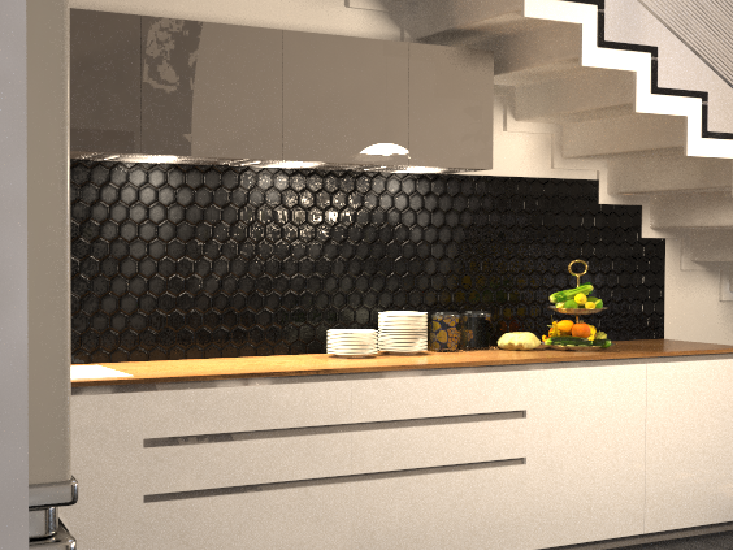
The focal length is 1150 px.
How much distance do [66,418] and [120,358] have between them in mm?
4116

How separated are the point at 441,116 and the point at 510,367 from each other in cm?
112

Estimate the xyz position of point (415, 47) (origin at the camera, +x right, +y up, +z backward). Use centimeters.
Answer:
(21, 97, -496)

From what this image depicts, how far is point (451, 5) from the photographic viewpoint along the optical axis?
5.09 meters

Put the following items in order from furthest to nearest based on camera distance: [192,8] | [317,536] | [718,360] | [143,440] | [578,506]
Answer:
[718,360] > [578,506] > [192,8] > [317,536] > [143,440]

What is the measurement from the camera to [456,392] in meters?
4.80

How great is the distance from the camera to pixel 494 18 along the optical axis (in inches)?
192

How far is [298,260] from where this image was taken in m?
5.08

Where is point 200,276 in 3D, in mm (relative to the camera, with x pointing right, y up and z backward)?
(-702, -6, -4840)

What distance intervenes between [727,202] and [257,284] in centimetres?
235

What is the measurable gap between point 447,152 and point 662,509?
1936 mm

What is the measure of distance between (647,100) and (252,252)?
5.86 feet

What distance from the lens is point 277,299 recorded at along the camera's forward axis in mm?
5027

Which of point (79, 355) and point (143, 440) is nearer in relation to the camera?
point (143, 440)

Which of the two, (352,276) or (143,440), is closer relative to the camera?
(143,440)

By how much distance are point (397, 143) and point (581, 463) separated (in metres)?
1.63

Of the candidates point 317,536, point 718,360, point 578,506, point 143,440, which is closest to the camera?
point 143,440

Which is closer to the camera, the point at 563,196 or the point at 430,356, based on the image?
the point at 430,356

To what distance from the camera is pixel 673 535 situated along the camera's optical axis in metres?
5.49

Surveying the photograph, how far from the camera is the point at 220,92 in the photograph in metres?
4.50

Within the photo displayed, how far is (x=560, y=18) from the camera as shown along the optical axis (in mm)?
4671

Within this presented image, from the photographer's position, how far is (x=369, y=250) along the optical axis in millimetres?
5261

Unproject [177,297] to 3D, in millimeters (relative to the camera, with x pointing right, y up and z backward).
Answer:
(-794, -93, -4789)
